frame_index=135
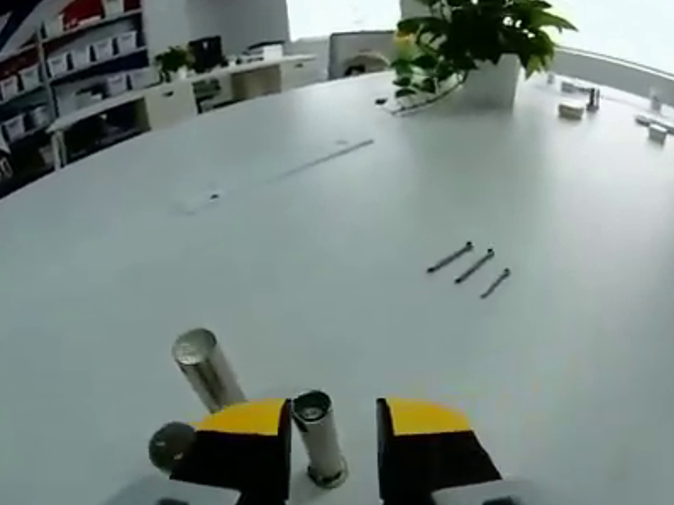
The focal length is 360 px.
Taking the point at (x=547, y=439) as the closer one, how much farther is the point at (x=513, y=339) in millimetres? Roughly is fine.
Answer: Around 58 millimeters, I think.
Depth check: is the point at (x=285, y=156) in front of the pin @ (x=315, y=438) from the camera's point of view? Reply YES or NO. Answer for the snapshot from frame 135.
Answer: NO
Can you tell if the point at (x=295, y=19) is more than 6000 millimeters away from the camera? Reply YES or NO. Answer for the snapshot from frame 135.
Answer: NO
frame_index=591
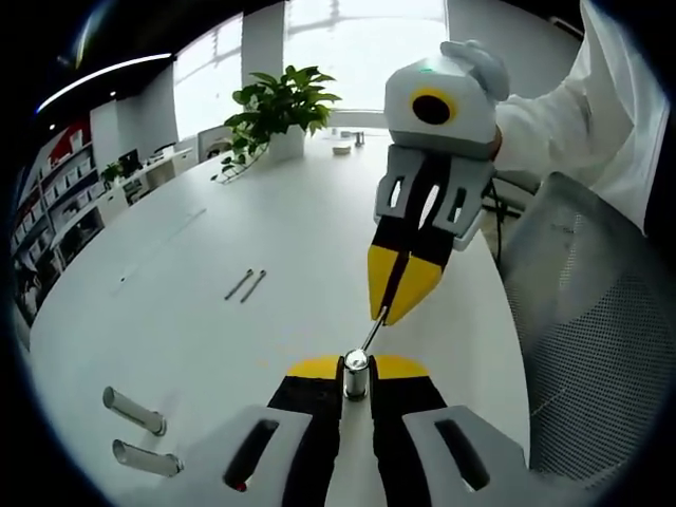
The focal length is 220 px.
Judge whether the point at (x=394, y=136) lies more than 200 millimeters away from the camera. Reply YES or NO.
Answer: NO
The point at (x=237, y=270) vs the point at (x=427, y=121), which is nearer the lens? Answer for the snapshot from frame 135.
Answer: That's the point at (x=237, y=270).
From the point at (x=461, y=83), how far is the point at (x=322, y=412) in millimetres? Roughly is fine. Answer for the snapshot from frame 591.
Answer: Around 165 millimeters, point to point.
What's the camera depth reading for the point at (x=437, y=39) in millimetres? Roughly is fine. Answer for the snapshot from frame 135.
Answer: The point at (x=437, y=39) sits about 686 millimeters away.
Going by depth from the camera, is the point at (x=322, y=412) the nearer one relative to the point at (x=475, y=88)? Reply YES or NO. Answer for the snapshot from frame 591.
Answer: YES
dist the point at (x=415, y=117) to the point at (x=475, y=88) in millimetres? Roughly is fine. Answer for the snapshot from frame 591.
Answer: About 44 millimeters.
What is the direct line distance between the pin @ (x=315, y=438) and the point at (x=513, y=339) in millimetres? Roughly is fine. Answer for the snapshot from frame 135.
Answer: That's roughly 145 millimeters.
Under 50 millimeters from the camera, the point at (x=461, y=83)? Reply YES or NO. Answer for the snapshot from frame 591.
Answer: NO
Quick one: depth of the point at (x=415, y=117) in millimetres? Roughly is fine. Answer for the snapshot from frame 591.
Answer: Close to 115 millimeters.
